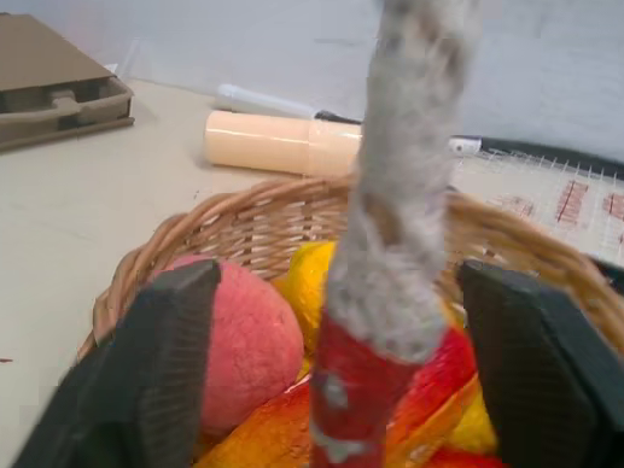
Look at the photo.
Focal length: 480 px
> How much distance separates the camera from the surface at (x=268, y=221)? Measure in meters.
0.279 meters
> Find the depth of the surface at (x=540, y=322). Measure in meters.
0.070 meters
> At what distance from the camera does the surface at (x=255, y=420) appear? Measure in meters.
0.177 meters
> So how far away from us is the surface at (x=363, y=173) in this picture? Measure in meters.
0.076 meters
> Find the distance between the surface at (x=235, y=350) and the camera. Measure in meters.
0.184 meters
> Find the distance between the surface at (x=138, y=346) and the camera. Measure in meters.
0.065 meters
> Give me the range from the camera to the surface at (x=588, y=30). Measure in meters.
0.546 meters
